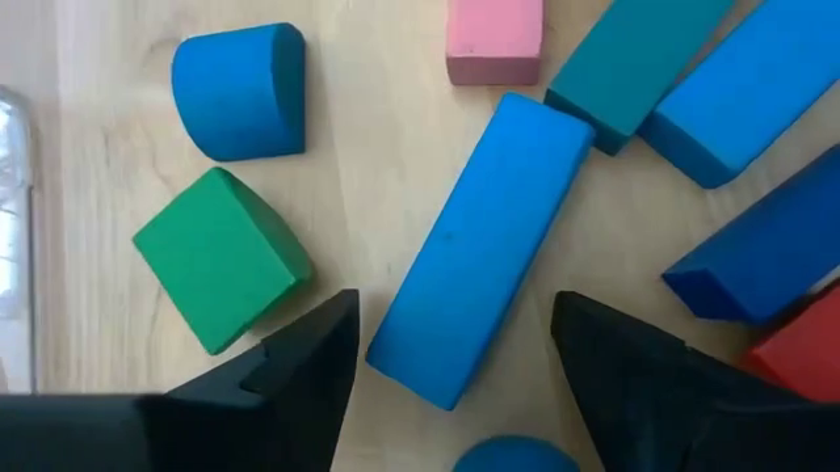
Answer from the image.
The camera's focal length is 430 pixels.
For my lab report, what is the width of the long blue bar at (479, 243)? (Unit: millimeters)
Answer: Looks like 24mm.
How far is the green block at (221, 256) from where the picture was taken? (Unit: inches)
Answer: Around 4.0in.
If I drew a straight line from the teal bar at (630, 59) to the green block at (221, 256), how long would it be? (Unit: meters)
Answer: Straight line: 0.108m.
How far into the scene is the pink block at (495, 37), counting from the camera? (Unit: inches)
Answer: Somewhere near 4.1in.
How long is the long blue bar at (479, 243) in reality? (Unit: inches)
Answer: Maybe 2.8in.
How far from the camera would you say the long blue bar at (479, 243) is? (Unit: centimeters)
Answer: 9.8cm or so.
